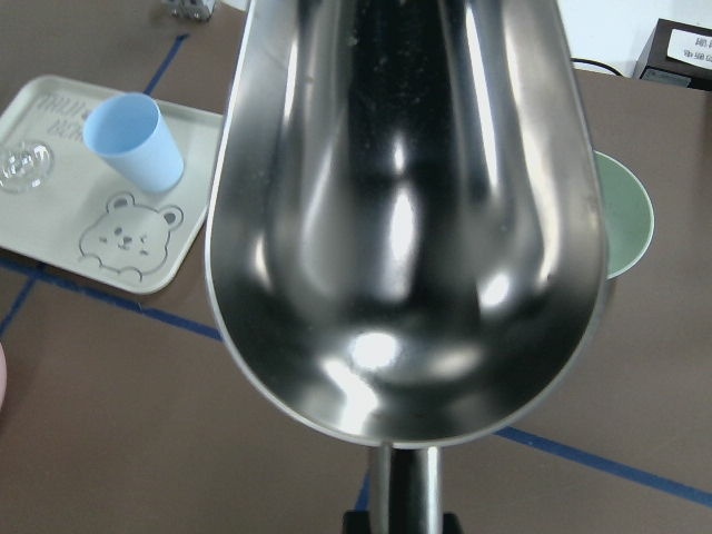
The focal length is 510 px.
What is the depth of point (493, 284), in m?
0.175
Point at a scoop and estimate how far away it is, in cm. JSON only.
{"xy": [406, 250], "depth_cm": 18.5}
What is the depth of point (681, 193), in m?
0.496
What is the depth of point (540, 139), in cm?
17.5
